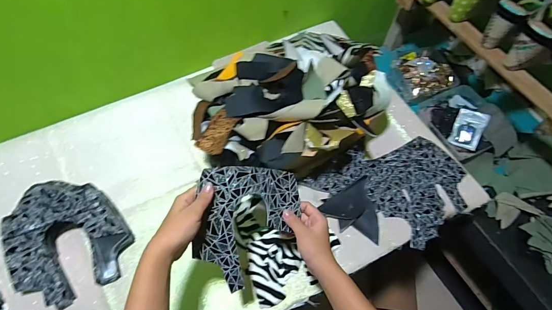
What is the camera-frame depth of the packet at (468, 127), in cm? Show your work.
Edge pixels: (475, 110), (460, 148)
Physical size parallel to the image plane ≈ 10.8 cm
Apparent size = √((475 − 460)² + (148 − 110)²) = 41 px
Focal length ≈ 310 px
Distance from the camera = focal length × physical size / apparent size = 310 × 10.8 / 41 = 81.7 cm
